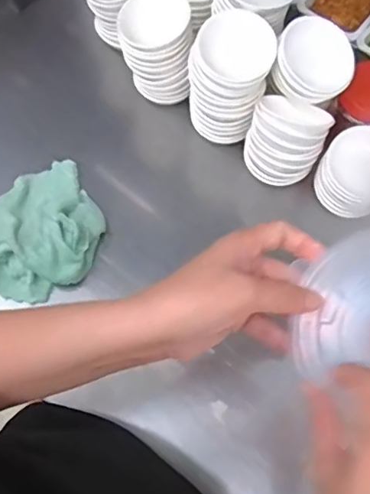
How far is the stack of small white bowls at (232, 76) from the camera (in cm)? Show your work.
Edges: (249, 11), (206, 140)
True size: about 13.8 cm
Apparent size = sqrt((249 - 206)^2 + (140 - 11)^2) = 136 px
Focal length: about 530 px
Distance = focal length * true size / apparent size = 530 * 13.8 / 136 = 53.8 cm
